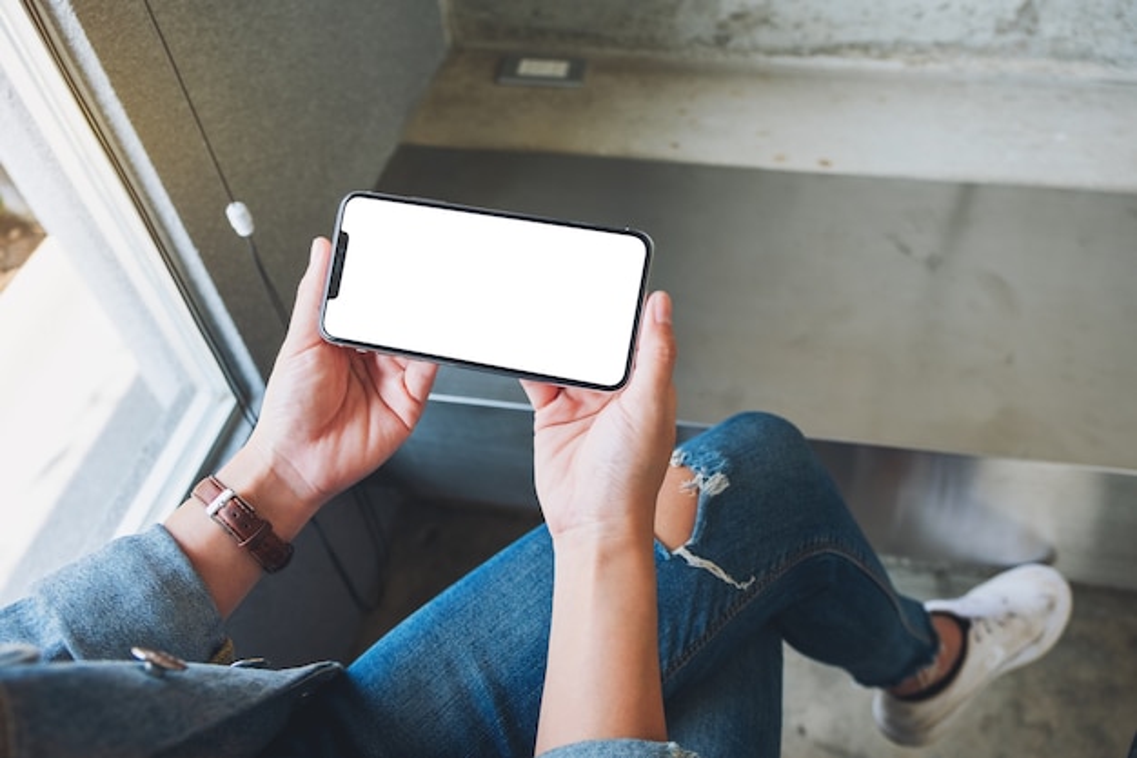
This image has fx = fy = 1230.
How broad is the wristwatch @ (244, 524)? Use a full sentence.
A grasp on the wristwatch @ (244, 524) requires a jaw opening of about 1.7 cm.
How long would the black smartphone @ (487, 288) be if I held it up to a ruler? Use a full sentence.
The estimated length of the black smartphone @ (487, 288) is 15.9 cm.
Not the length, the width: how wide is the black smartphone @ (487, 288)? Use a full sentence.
In reality, the black smartphone @ (487, 288) is 8.1 cm wide.
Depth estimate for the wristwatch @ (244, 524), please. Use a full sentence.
From the lens, the wristwatch @ (244, 524) is about 61.6 cm away.
